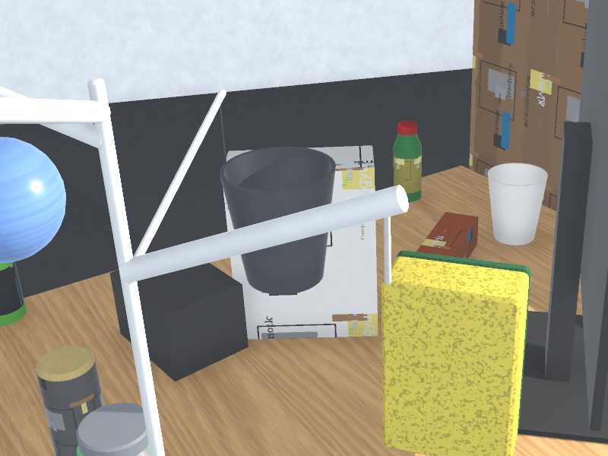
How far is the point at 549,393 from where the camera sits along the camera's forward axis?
36.53 inches

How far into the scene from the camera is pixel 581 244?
86.8cm

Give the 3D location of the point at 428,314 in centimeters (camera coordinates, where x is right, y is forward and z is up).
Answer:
(6.4, 46.0, -4.4)

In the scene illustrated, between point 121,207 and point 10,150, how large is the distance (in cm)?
11.6

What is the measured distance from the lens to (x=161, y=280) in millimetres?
1028

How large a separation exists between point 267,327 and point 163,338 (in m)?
0.133

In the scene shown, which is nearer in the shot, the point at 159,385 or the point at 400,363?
the point at 400,363

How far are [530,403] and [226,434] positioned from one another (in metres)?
0.312

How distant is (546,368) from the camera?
3.090ft

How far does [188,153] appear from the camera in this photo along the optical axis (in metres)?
0.577

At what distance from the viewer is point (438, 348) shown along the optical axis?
0.467 m

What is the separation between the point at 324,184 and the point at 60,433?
391mm

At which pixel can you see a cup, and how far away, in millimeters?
(516,201), 1197 millimeters

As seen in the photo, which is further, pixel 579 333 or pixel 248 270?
pixel 579 333

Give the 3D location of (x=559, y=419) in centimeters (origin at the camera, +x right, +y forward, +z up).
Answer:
(25.5, 89.1, -19.0)

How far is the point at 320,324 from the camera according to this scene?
1051mm

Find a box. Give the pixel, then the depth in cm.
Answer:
(188, 318), 97.9 cm

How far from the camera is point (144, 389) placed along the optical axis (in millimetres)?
551

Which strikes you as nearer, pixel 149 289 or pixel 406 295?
pixel 406 295

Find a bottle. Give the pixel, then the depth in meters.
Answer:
(408, 160), 1.349 meters
